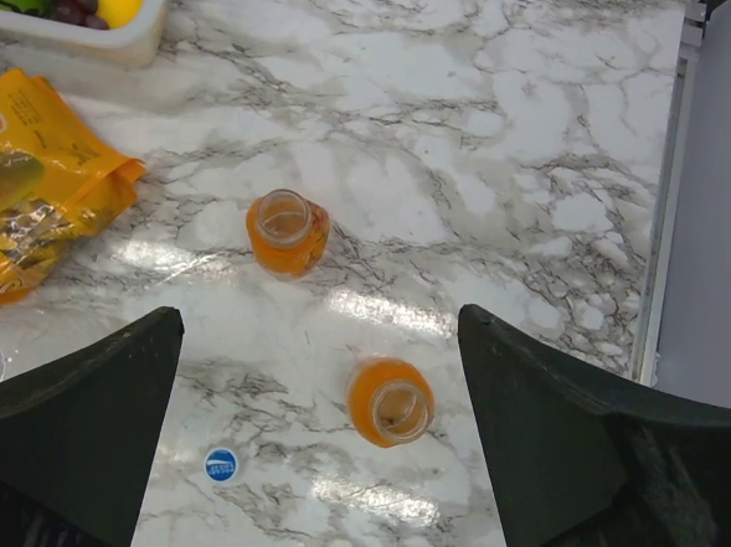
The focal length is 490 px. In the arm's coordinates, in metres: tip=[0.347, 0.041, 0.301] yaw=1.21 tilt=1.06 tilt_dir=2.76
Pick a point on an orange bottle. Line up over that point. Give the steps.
Orange bottle: pixel (390, 397)
Where the gripper would land: (316, 336)
Offset right in the picture ≈ 0.049 m
Offset up in the picture ≈ -0.042 m
Picture right, in the arm's axes = (cos(yaw), sin(yaw)) = (cos(1.21), sin(1.21)) = (0.353, 0.936)
Picture up, in the arm's axes = (-sin(yaw), cos(yaw)) = (-0.936, 0.353)
Move = offset right × picture right + offset up × picture up = 0.049 × (0.353, 0.936) + (-0.042) × (-0.936, 0.353) = (0.057, 0.031) m
Target = tip + move = (0.347, 0.041) + (0.057, 0.031) = (0.404, 0.072) m
Length of the move = √(0.057² + 0.031²) = 0.065 m
Lined up already (within 0.02 m)? 0.065 ≥ 0.02, so no
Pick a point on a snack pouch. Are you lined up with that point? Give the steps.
Snack pouch: pixel (29, 184)
Where the gripper would land: (316, 336)
Offset right in the picture ≈ -0.222 m
Offset up in the picture ≈ 0.116 m
Picture right, in the arm's axes = (cos(yaw), sin(yaw)) = (cos(1.21), sin(1.21)) = (0.353, 0.936)
Picture up, in the arm's axes = (-sin(yaw), cos(yaw)) = (-0.936, 0.353)
Move = offset right × picture right + offset up × picture up = -0.222 × (0.353, 0.936) + 0.116 × (-0.936, 0.353) = (-0.187, -0.167) m
Target = tip + move = (0.347, 0.041) + (-0.187, -0.167) = (0.160, -0.126) m
Length of the move = √((-0.187)² + (-0.167)²) = 0.251 m
Lined up (within 0.02 m)? 0.251 ≥ 0.02, so no
